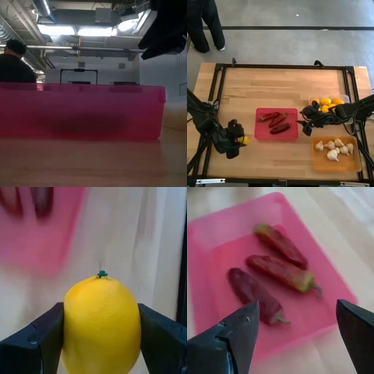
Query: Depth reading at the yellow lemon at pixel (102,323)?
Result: The yellow lemon at pixel (102,323) sits about 8.3 cm away.
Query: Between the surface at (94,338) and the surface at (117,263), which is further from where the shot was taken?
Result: It's the surface at (117,263).
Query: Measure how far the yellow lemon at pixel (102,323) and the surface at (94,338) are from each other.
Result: Estimated: 0.8 cm.
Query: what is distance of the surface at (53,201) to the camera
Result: Estimated at 25.4 cm.
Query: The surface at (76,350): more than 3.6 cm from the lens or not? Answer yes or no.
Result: yes
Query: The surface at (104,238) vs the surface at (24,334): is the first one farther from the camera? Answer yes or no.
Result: yes
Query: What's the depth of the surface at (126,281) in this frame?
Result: Looks like 27.2 cm.
